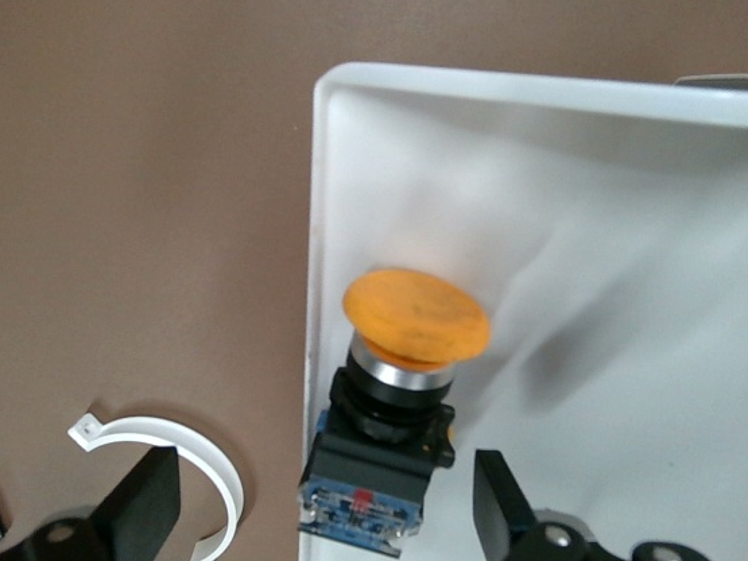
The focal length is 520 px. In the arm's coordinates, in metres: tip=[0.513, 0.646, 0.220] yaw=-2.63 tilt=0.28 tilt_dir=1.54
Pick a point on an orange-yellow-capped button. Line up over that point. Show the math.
Orange-yellow-capped button: pixel (421, 322)
Going straight down, the gripper lands at: (342, 425)
Offset right in the picture ≈ 0.026 m
Offset up in the picture ≈ 0.037 m
Picture right, in the arm's axes = (cos(yaw), sin(yaw)) = (cos(-2.63), sin(-2.63)) = (-0.872, -0.490)
Picture up, in the arm's axes = (-sin(yaw), cos(yaw)) = (0.490, -0.872)
Move = offset right * picture right + offset up * picture up = 0.026 * (-0.872, -0.490) + 0.037 * (0.490, -0.872) = (-0.005, -0.045) m
New position = tip + move = (0.513, 0.646) + (-0.005, -0.045) = (0.508, 0.601) m
Distance to move = sqrt((-0.005)^2 + (-0.045)^2) = 0.045 m
Lined up before the move (within 0.02 m)? 0.045 >= 0.02, so no
